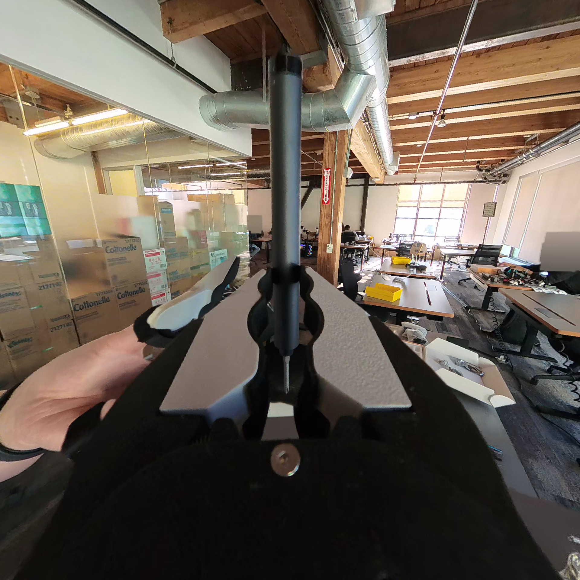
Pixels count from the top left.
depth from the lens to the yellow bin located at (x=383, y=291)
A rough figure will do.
about 8ft
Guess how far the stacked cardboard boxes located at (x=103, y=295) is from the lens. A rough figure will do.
about 7ft
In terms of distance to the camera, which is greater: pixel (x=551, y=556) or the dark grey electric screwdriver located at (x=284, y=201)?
pixel (x=551, y=556)
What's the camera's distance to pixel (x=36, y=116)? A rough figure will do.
about 11ft
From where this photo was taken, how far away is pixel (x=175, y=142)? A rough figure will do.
about 9ft
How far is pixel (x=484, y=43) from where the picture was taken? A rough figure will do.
about 7ft
